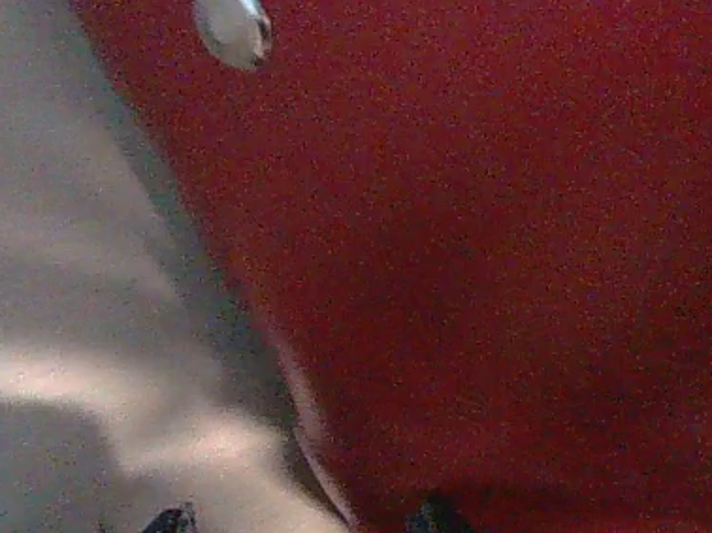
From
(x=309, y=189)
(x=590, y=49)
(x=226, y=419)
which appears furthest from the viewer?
(x=226, y=419)

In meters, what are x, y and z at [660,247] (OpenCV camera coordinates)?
(0.027, -0.002, 0.068)

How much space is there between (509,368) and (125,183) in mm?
64

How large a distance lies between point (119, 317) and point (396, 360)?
43 mm

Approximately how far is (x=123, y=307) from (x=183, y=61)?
0.04 m

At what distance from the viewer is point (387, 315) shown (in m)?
0.09

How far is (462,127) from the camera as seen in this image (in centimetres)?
7.3

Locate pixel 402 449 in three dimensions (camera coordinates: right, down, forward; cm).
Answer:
(0.6, 2.5, 10.2)

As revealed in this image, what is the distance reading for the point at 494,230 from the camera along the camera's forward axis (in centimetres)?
7.6

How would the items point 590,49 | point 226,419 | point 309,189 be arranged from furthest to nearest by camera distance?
1. point 226,419
2. point 309,189
3. point 590,49

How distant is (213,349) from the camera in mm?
121

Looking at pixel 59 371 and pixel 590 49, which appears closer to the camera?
pixel 590 49

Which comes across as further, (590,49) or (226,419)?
(226,419)

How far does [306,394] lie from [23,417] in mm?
40

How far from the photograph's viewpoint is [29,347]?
97 millimetres

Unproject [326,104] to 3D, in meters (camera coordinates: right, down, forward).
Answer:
(-0.003, -0.018, 0.081)

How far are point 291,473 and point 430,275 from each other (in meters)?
0.06

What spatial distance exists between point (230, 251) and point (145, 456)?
0.113 ft

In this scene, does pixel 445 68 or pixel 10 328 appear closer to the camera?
pixel 445 68

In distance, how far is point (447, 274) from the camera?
82 millimetres

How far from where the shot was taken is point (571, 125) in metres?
0.07

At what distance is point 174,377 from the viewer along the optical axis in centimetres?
11.4

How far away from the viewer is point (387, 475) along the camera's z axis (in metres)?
0.11
